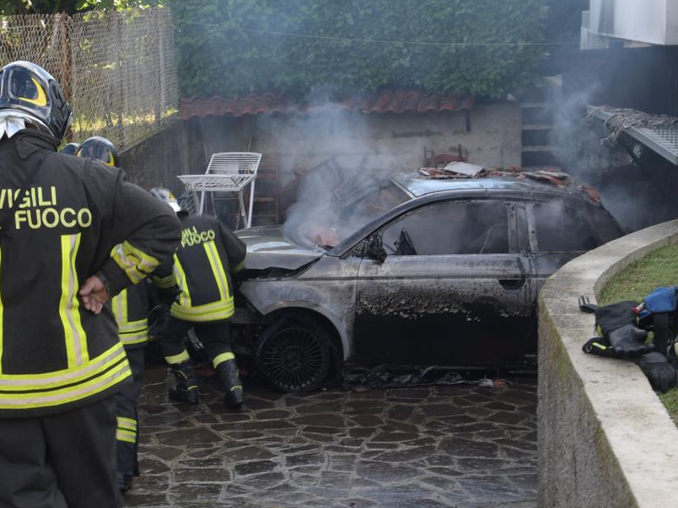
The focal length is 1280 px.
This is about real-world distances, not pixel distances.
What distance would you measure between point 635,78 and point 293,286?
6.88 meters

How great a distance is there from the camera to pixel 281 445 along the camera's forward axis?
8.62 m

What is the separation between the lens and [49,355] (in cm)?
460

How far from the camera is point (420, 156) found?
17.6 m

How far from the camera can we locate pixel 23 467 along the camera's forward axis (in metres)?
4.62

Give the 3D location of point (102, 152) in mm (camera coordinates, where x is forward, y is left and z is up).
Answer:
(7538, 1404, 602)

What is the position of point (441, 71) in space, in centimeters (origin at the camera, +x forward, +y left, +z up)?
(1743, -137, 246)

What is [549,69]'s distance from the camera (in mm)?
17637

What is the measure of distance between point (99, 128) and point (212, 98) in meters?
5.32

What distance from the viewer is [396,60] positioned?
17388 millimetres

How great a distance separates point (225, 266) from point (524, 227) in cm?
250

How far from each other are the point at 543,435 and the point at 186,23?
12.0 metres

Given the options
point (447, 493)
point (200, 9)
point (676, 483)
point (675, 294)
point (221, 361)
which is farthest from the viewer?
point (200, 9)

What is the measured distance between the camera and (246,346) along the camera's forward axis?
32.4 ft

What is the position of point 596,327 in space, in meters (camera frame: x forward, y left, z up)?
(6.30, -1.25, -0.36)

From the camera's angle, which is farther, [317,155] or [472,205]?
[317,155]

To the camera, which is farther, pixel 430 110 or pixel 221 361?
pixel 430 110

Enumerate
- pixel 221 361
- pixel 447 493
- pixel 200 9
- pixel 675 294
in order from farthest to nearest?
pixel 200 9
pixel 221 361
pixel 447 493
pixel 675 294

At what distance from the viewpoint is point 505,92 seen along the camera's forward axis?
1753 cm

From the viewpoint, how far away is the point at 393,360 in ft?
32.7

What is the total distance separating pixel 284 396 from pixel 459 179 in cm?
227

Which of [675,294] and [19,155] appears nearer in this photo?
[19,155]

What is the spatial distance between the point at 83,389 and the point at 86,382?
0.10 ft
